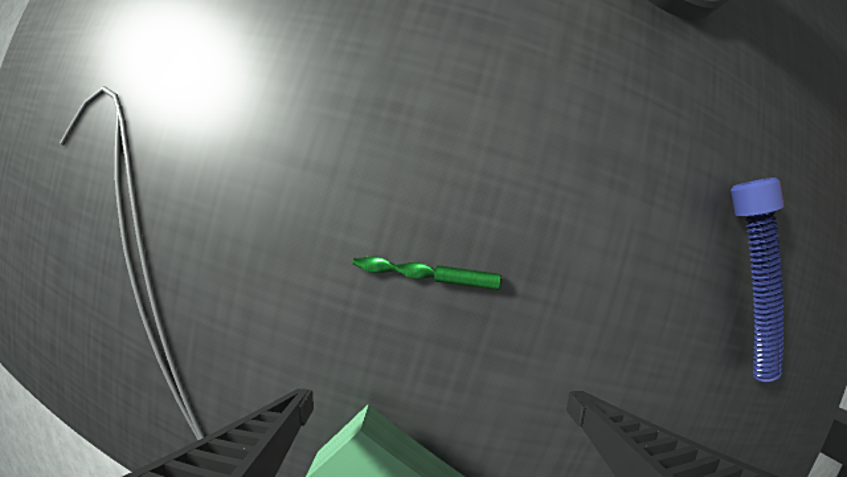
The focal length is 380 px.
**Question:** You're looking through the wrist camera. How would you move to aim straight at the bolt at (x=765, y=270)?
Options: 7.0 in to the right, 1.7 in up | 7.0 in to the right, 1.7 in down | 7.0 in to the left, 1.7 in down | 7.0 in to the left, 1.7 in up
**Answer:** 7.0 in to the right, 1.7 in up

**Question:** The gripper must shift which way to line up with pixel (x=221, y=105), left or right?
Options: left | right
**Answer:** left

**Question:** if the hand moves 0.5 in straight ahead, does it still fall short of the drill bit at (x=429, y=272)
Options: No | Yes
**Answer:** Yes

**Question:** You're looking through the wrist camera. How would you move to aim straight at the drill bit at (x=429, y=272)?
Options: 0.2 in to the left, 1.8 in up | 0.2 in to the left, 1.8 in down
**Answer:** 0.2 in to the left, 1.8 in up

**Question:** Along the gripper's axis, how far is the bolt at (x=765, y=270) ahead of the jaws?
**Answer:** 0.7 in

**Question:** Is pixel (x=616, y=264) sitting left or right of the fingertips?
Options: right | left
**Answer:** right

